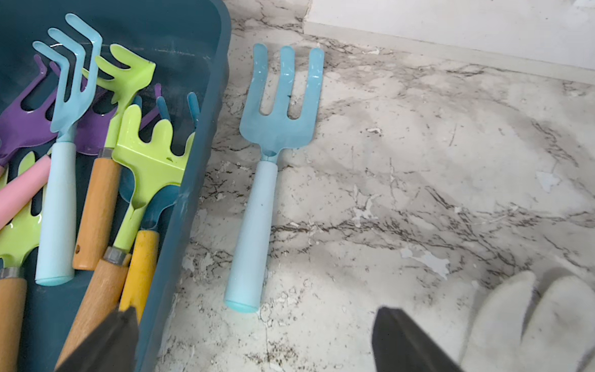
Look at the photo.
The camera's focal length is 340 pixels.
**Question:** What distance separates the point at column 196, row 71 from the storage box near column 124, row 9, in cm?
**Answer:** 8.4 centimeters

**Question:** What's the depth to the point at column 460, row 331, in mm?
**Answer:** 255 millimeters

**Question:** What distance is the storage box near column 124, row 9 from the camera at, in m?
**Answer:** 0.278 meters

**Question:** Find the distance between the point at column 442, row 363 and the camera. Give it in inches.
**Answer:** 3.2 inches

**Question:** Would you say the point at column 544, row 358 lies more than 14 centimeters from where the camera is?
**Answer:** yes

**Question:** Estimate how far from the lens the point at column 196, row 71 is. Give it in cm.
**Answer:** 30.5 centimeters

